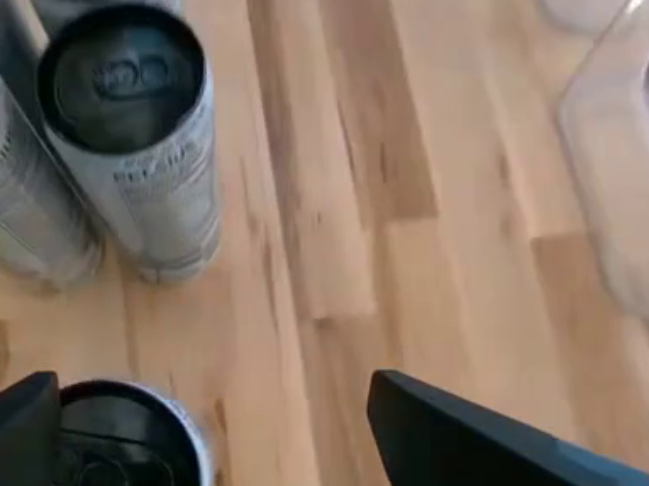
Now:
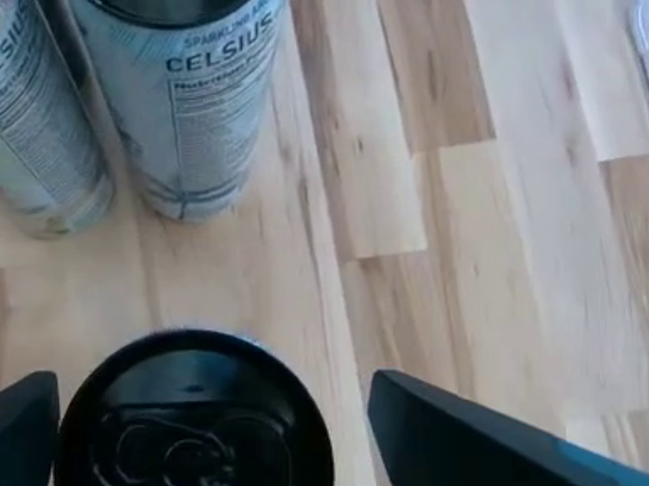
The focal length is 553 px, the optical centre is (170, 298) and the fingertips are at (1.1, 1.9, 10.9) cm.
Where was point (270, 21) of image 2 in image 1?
[194, 144]
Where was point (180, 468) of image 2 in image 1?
[89, 483]
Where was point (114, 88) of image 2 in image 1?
[84, 188]
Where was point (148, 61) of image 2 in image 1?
[101, 175]
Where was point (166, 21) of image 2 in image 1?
[111, 149]
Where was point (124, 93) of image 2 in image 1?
[91, 193]
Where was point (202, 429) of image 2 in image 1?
[115, 452]
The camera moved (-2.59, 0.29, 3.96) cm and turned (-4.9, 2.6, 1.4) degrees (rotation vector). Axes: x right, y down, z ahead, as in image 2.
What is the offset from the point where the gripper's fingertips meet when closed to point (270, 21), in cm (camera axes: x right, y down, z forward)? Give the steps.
Match in image 1: (194, 144)
Lens distortion: small
With the camera's turn undone = (194, 144) rotated by (4.9, -2.6, -1.4) degrees = (165, 92)
Disparity in x = 165 - 270 = -105 px
Pixels from centre = 165 - 170 = -5 px
Depth = (focal length × move right - pixels from centre × move ahead) / disparity = (553 × (-2.59) - (-5) × 3.96) / (-105) = (-1432.27 - (-19.8)) / (-105) = -1412.47 / (-105) = 13.5 cm
Right of the camera = (x - centre x) × depth / focal length = (270 - 170) × 13.5 / 553 = 2.4 cm
Down from the camera = (y - centre y) × depth / focal length = (21 - 298) × 13.5 / 553 = -6.8 cm
From the fingertips = (right, down, depth) - fingertips = (2.4, -6.8, 13.5) - (1.1, 1.9, 10.9) = (1.3, -8.7, 2.6) cm
Between the fingers? no
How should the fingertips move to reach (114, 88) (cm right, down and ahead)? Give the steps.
Match in image 1: (84, 188)
Lens distortion: small
With the camera's turn undone = (84, 188) rotated by (4.9, -2.6, -1.4) degrees = (53, 139)
Disparity in x = 53 - 114 = -61 px
Pixels from centre = 53 - 170 = -117 px
Depth = (focal length × move right - pixels from centre × move ahead) / disparity = (553 × (-2.59) - (-117) × 3.96) / (-61) = (-1432.27 - (-463.32)) / (-61) = -968.95 / (-61) = 15.9 cm
Right of the camera = (x - centre x) × depth / focal length = (114 - 170) × 15.9 / 553 = -1.6 cm
Down from the camera = (y - centre y) × depth / focal length = (88 - 298) × 15.9 / 553 = -6.0 cm
From the fingertips = (right, down, depth) - fingertips = (-1.6, -6.0, 15.9) - (1.1, 1.9, 10.9) = (-2.7, -7.9, 5.0) cm
Between the fingers? no
